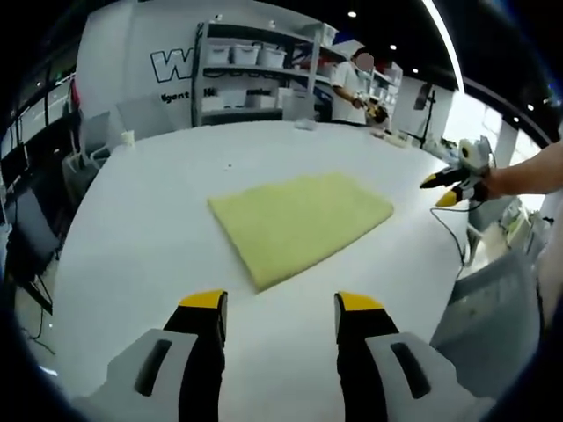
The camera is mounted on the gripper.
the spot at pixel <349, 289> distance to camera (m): 0.236
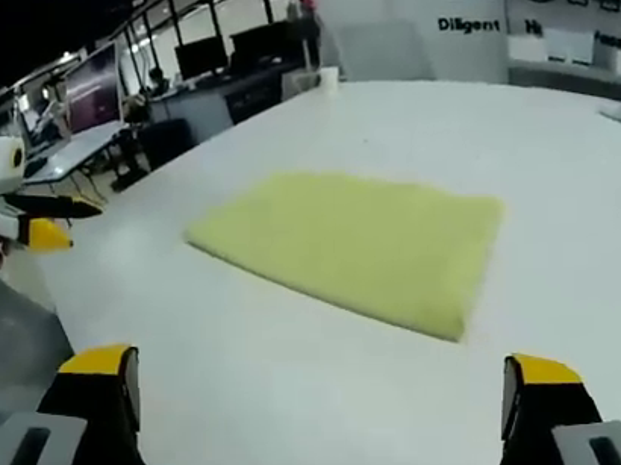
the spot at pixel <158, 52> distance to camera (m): 4.601
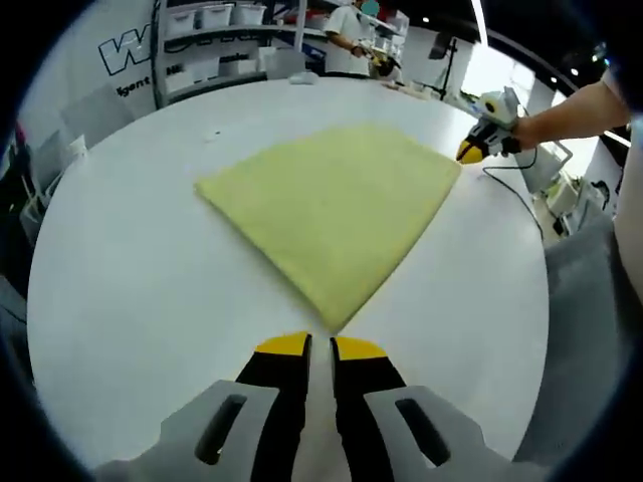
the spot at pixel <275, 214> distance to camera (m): 0.188
